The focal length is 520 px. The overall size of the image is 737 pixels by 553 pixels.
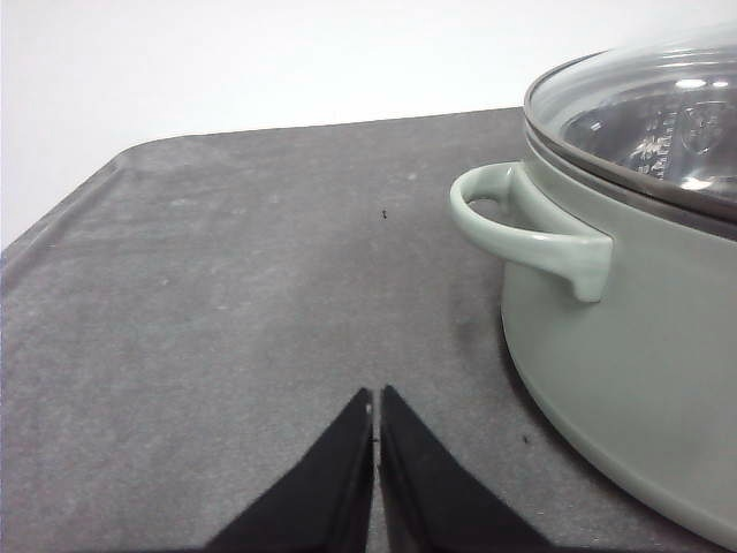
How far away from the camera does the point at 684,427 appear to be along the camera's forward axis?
0.170 meters

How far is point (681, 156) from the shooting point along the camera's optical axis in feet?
1.026

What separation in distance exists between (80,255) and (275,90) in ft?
1.153

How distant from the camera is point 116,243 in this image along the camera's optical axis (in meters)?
0.479

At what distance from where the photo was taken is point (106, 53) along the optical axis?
0.679 metres

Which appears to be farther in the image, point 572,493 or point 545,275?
point 572,493

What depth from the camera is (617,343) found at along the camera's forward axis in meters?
0.178

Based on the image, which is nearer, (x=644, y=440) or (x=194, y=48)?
(x=644, y=440)

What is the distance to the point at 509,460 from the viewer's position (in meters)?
0.249

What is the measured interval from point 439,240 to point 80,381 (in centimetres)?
27.4

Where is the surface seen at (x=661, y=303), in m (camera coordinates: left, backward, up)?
(-0.084, -0.160, -0.008)

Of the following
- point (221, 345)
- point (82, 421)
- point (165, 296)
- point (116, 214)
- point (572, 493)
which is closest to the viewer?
point (572, 493)

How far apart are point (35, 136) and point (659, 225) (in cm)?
83.1

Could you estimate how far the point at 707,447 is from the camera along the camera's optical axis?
0.546 feet

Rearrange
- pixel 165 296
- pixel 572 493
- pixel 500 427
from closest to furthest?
pixel 572 493, pixel 500 427, pixel 165 296

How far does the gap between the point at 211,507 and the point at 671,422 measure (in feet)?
0.645

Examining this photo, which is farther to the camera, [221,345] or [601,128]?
[221,345]

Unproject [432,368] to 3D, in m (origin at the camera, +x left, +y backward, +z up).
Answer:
(-0.029, -0.306, -0.054)

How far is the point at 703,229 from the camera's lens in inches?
5.65

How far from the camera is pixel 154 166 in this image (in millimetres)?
662

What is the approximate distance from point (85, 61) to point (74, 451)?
1.950ft

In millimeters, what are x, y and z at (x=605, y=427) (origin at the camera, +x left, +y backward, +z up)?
(-85, -202, -58)

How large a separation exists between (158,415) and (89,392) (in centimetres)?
5.4
